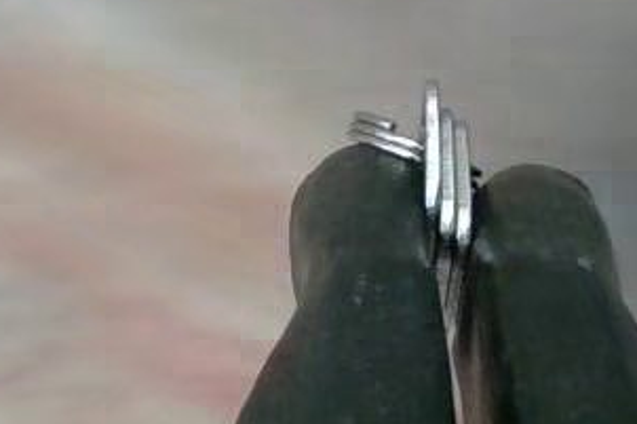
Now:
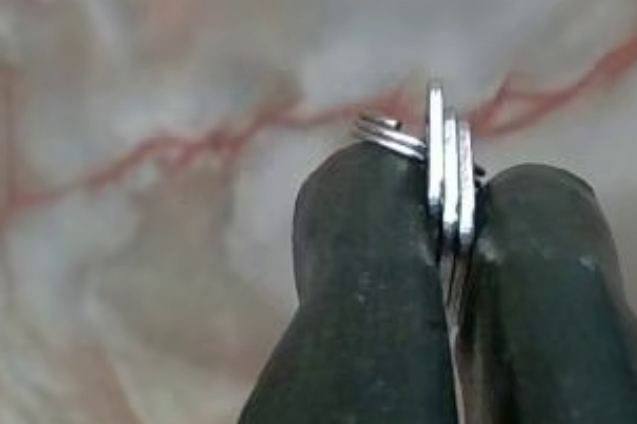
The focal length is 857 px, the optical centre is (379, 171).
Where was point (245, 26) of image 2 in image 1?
out of view
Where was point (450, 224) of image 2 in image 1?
moved
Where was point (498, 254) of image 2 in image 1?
on the gripper
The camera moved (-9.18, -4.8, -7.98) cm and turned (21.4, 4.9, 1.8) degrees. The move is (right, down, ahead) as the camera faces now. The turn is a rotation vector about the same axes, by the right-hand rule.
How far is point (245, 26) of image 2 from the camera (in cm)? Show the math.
In image 1: out of view, so can't triangulate
Depth ≈ 20.1 cm
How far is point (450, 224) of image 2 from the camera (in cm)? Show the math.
In image 1: it moved, so can't triangulate
Depth ≈ 8.7 cm
